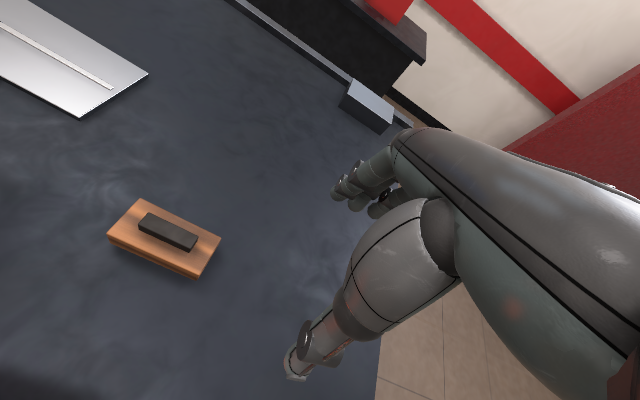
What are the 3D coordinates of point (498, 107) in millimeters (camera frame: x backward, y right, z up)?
(-2707, 1863, 966)

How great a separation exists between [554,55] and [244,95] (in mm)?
2929

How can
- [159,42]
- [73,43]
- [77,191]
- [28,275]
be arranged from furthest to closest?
[159,42]
[73,43]
[77,191]
[28,275]

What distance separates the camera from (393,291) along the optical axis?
9.0 centimetres

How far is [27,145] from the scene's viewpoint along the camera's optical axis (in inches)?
15.96

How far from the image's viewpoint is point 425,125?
304.2 centimetres

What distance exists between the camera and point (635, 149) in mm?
2259

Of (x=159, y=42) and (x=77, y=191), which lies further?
(x=159, y=42)

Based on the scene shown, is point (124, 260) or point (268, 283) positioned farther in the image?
point (268, 283)

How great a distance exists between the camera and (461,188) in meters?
0.079

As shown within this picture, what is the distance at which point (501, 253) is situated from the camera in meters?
0.061

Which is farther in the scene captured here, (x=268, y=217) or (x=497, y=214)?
(x=268, y=217)

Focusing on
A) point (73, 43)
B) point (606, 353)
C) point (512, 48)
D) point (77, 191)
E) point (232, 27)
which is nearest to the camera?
point (606, 353)

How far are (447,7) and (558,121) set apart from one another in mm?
1380

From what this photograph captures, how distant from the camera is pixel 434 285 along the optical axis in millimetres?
85

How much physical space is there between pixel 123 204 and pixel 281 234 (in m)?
0.277

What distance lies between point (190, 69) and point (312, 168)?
1.263 feet

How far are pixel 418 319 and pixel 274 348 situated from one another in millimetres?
1487

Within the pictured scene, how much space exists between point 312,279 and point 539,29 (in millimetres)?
2945

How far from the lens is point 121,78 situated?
0.524 m

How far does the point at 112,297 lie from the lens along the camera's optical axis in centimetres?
36.7

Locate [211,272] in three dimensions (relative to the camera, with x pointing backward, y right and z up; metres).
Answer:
(-0.443, -0.186, -0.124)

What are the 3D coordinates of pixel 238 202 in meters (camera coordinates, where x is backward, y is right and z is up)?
(-0.529, -0.166, -0.005)
